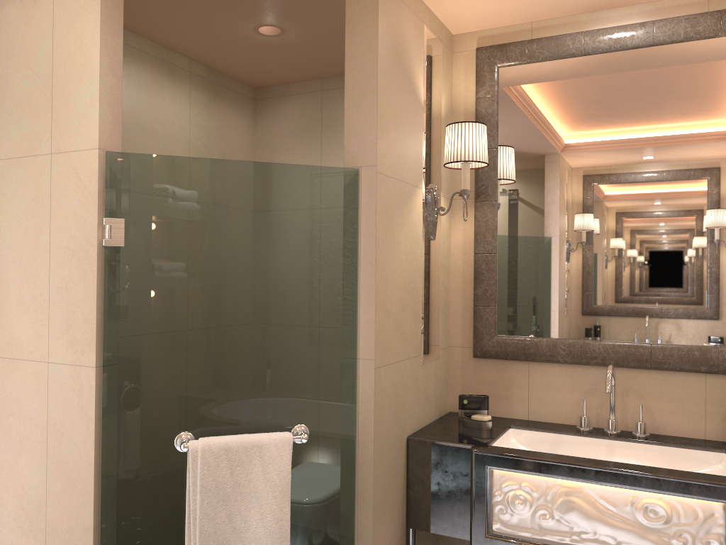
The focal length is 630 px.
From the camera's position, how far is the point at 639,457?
2270 mm

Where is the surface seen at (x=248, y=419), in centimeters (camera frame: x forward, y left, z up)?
(492, 90, -115)

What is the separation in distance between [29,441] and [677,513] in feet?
6.51

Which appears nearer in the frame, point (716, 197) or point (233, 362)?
point (716, 197)

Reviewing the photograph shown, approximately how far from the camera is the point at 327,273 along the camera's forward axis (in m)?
5.05

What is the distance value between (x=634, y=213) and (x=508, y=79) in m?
0.75

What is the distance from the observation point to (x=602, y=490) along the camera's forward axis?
1974 millimetres

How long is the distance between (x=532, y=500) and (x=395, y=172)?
3.91 ft

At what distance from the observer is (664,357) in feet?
7.65

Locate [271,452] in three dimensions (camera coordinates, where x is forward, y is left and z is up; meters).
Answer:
(1.89, 0.28, -0.54)

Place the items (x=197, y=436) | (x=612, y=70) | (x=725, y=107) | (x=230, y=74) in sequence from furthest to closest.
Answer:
(x=197, y=436) → (x=230, y=74) → (x=612, y=70) → (x=725, y=107)

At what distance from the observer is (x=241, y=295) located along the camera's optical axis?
5182mm

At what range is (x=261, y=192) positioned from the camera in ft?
17.7

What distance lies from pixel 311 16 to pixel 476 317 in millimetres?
1417

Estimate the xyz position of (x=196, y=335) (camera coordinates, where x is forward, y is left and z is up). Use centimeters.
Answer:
(500, 132, -50)

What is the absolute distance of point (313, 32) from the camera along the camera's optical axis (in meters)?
2.74

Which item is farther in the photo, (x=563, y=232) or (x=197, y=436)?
(x=197, y=436)

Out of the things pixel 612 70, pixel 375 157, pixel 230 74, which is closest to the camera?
pixel 375 157

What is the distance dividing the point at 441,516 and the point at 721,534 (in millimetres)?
868

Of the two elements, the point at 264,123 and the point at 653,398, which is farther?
the point at 264,123

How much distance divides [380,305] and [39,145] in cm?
118

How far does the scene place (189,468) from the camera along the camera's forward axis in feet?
5.99

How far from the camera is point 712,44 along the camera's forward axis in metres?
2.29
